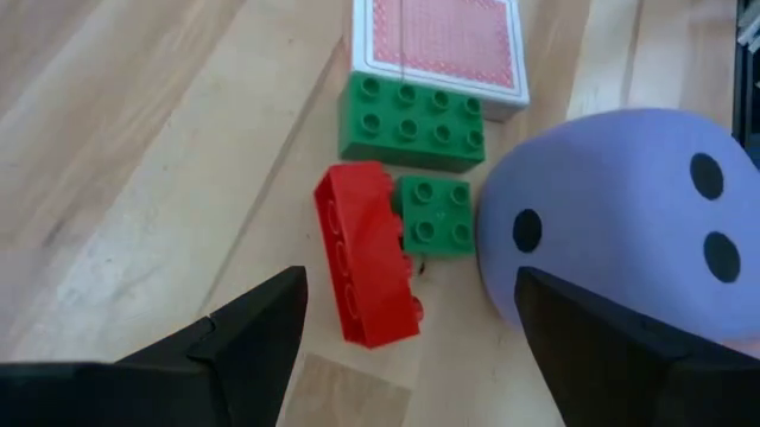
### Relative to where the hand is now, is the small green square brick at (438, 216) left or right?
Horizontally, the small green square brick at (438, 216) is offset from the gripper to the right.

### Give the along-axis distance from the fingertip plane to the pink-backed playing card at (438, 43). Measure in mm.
Projected onto the approach axis, the distance from the fingertips to the pink-backed playing card at (438, 43) comes to 103 millimetres.

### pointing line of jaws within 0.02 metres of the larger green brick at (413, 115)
no

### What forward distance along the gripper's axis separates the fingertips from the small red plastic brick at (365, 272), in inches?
The small red plastic brick at (365, 272) lies ahead of the gripper tips, along the gripper axis, by 0.8 inches.

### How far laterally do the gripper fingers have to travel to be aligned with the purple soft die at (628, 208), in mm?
Laterally, the purple soft die at (628, 208) lies away from the gripper tips by 66 millimetres to the right.

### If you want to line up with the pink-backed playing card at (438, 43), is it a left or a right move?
Aligning the TCP with the pink-backed playing card at (438, 43) requires a shift to the right.

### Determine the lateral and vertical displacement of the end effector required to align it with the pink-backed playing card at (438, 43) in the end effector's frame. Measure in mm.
The in-plane displacement from the gripper axis to the pink-backed playing card at (438, 43) amounts to 16 millimetres to the right and 71 millimetres up.

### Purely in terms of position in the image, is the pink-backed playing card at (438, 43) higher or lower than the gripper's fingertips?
The pink-backed playing card at (438, 43) is higher in the image.

